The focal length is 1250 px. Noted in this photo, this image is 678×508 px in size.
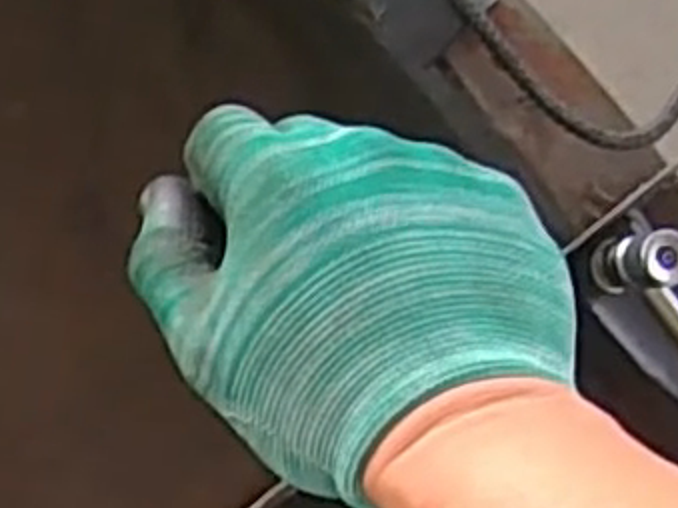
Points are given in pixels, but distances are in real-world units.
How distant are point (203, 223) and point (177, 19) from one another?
0.261 m

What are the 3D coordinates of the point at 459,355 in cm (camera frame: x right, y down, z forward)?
(3.1, 2.6, 33.0)

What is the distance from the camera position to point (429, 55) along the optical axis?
430mm

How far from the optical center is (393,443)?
32.3 centimetres

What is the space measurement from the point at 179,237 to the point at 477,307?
9.1cm

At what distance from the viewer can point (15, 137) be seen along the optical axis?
24.16 inches

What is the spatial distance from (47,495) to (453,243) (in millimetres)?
335

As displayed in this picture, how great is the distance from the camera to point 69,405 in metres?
0.612

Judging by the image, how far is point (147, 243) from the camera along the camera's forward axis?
1.218 feet

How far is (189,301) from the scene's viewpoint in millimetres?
358

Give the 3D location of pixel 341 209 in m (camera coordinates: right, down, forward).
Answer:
(0.000, -0.012, 0.339)

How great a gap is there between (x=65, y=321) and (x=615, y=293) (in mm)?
311

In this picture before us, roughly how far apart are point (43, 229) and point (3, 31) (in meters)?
0.100

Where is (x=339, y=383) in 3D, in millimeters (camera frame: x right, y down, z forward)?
(0, 34, 331)

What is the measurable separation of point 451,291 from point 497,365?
0.024 meters

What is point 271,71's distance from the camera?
600 mm

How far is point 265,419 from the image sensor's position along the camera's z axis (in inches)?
13.56

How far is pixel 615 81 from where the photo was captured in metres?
1.314
